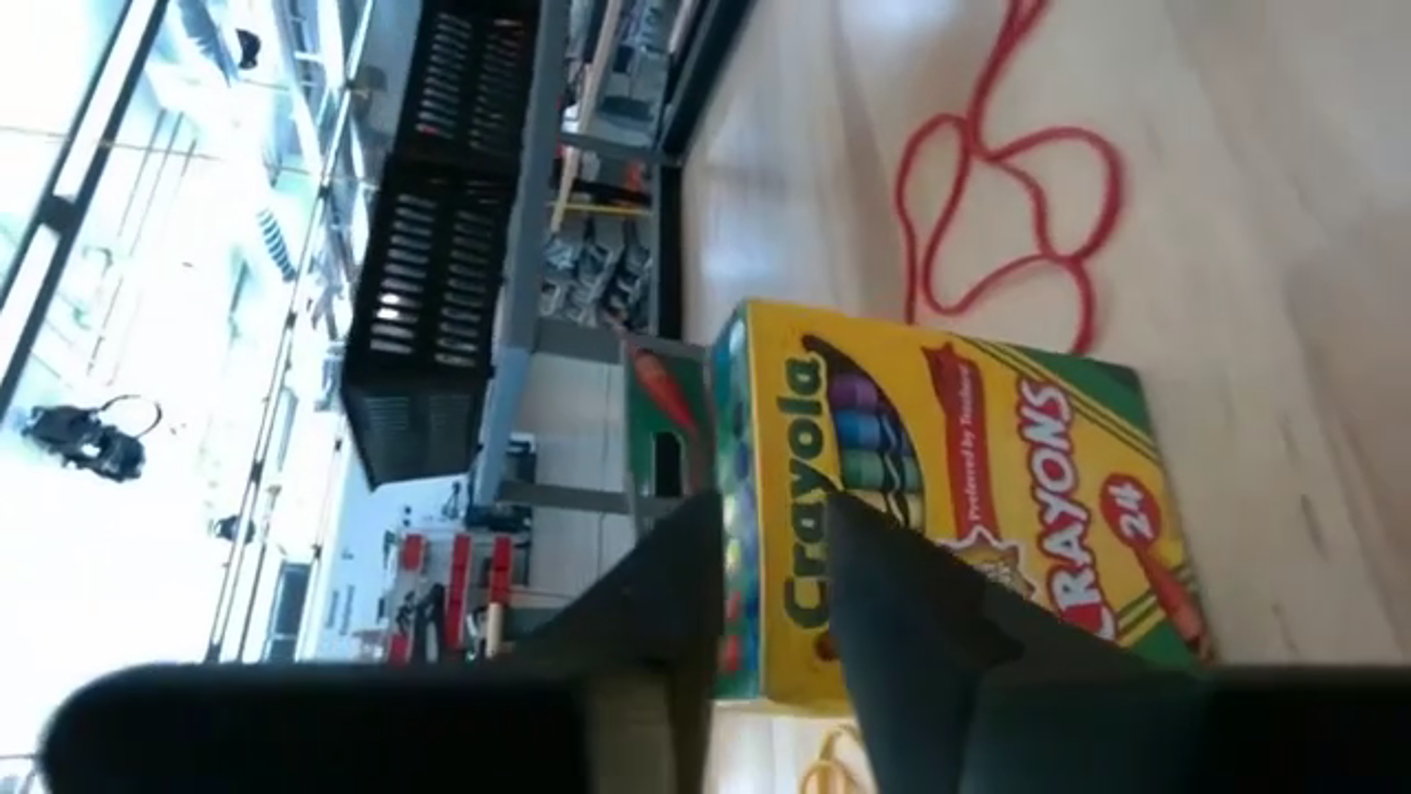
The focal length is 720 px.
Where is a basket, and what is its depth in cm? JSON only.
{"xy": [419, 367], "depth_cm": 27.6}
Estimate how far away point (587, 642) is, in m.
0.06
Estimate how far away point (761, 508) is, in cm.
11.7
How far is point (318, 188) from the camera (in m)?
3.58
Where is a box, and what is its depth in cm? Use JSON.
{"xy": [982, 433], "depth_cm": 14.1}
